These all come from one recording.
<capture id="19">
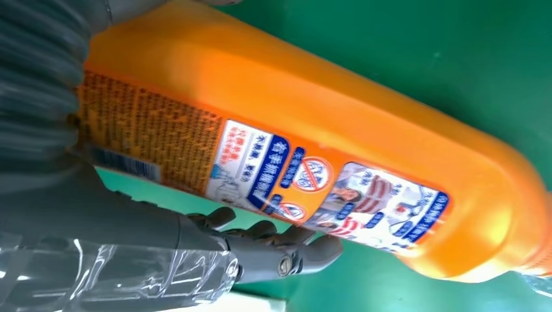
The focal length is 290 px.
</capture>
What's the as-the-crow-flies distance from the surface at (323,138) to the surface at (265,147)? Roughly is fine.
0.02 m
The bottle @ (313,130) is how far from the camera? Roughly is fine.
0.12 m
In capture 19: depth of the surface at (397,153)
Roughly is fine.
0.12 m
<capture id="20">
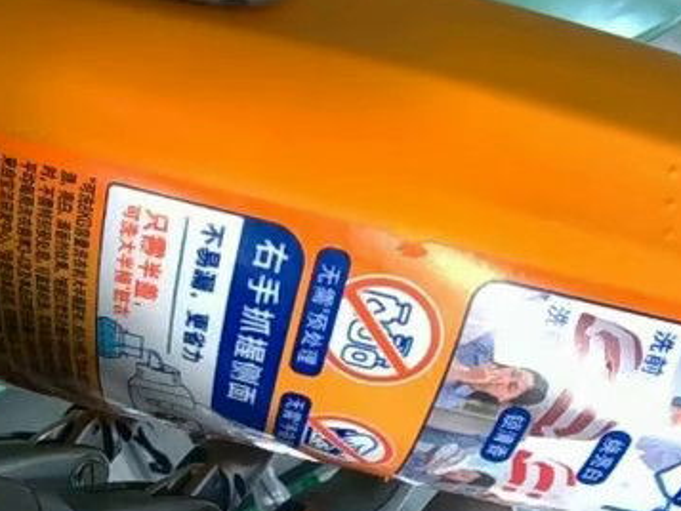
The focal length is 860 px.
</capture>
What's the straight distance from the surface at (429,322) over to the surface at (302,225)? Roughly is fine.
0.02 m
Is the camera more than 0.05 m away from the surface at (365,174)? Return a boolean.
True
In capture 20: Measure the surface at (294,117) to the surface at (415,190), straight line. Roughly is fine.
0.02 m
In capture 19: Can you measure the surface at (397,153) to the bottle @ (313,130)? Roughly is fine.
0.04 m
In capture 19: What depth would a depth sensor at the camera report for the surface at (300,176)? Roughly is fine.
0.12 m
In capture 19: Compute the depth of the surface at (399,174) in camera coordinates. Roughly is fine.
0.13 m
